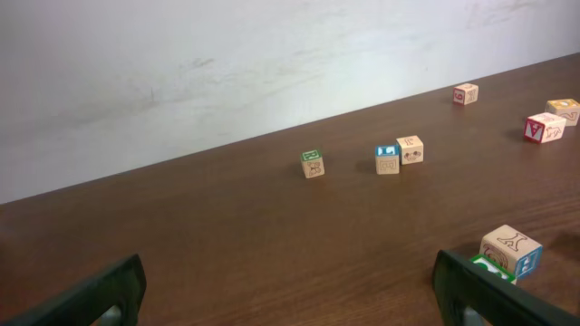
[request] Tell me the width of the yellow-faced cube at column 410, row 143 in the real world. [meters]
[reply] 0.033 meters
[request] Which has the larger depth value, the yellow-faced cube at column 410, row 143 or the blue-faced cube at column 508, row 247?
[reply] the yellow-faced cube
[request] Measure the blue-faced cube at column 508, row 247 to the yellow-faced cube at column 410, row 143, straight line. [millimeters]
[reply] 204 millimeters
